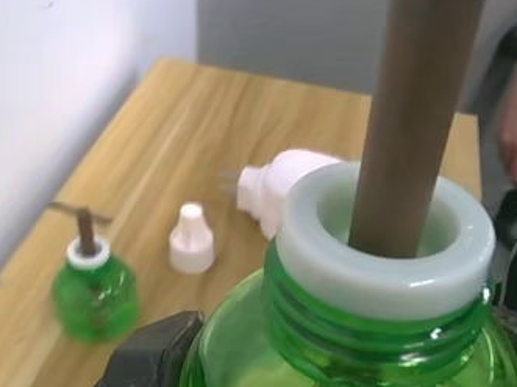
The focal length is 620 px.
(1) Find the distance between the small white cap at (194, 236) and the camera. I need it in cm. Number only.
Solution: 34.0
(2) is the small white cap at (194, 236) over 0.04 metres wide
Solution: no
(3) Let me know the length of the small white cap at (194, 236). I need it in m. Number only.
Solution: 0.039
